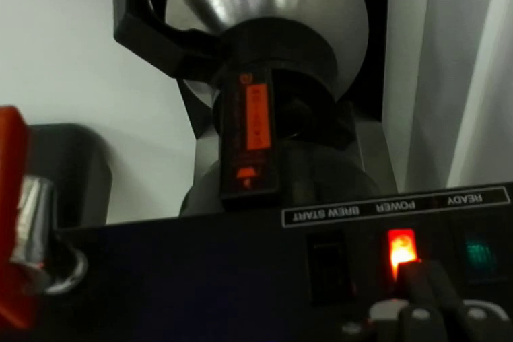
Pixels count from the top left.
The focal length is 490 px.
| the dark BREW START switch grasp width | 0.6in |
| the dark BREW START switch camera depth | 7.3in |
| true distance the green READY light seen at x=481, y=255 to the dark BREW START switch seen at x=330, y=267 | 2.2in |
